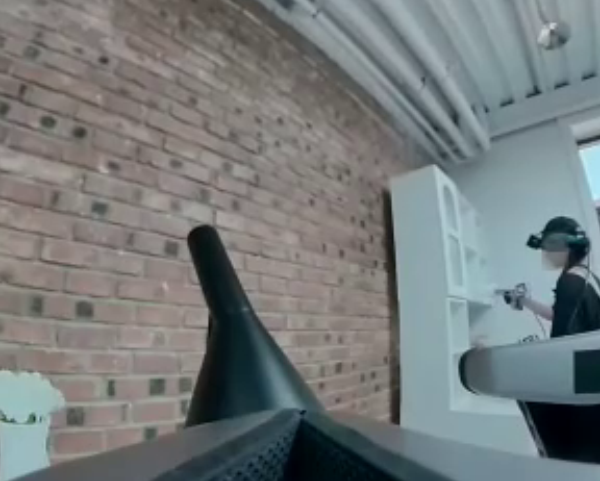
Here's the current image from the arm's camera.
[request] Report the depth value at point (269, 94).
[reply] 116.4 cm
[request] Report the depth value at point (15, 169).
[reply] 52.5 cm
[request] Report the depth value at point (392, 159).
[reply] 189.2 cm
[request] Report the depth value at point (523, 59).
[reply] 187.6 cm
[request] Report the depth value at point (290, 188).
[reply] 115.1 cm
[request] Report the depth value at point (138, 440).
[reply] 60.3 cm
